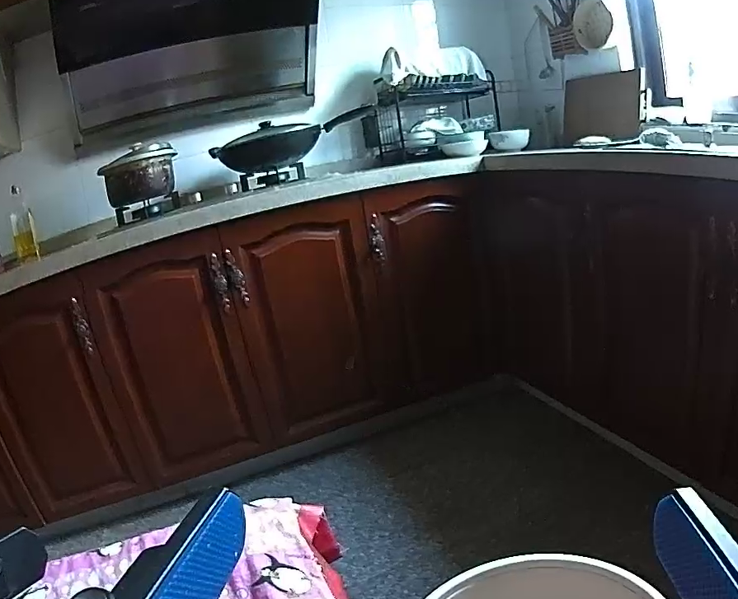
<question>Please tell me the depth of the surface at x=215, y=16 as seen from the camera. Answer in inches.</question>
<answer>57.3 inches</answer>
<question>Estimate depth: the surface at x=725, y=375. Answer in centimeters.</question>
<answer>84.7 centimeters</answer>
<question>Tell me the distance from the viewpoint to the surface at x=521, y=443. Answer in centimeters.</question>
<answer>139.8 centimeters</answer>
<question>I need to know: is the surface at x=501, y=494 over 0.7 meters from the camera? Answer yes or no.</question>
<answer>yes</answer>
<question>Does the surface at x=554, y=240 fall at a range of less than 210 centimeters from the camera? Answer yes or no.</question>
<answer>yes</answer>
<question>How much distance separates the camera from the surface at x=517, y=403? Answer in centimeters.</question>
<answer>161.7 centimeters</answer>
